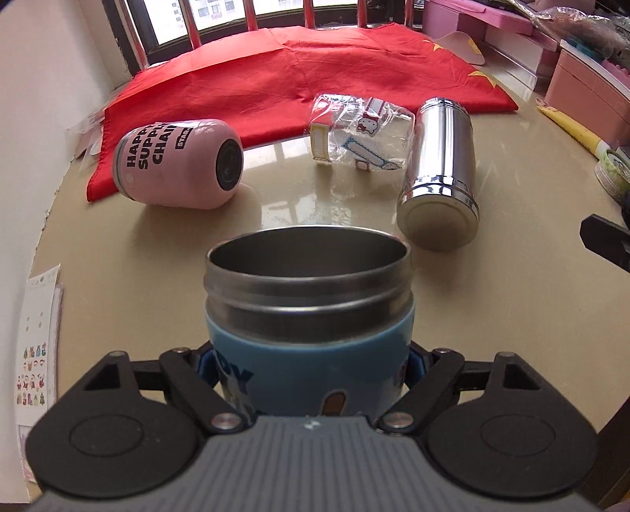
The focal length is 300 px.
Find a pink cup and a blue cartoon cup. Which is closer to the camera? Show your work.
Pink cup: pixel (189, 164), depth ~ 20.1 cm
Blue cartoon cup: pixel (309, 310), depth ~ 7.9 cm
Compare the depths: 7.9 < 20.1
Closer to the camera: blue cartoon cup
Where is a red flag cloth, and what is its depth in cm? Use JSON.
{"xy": [259, 80], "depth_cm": 34.7}
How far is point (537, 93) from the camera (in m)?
0.375
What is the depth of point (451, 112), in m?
0.226
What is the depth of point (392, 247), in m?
0.113
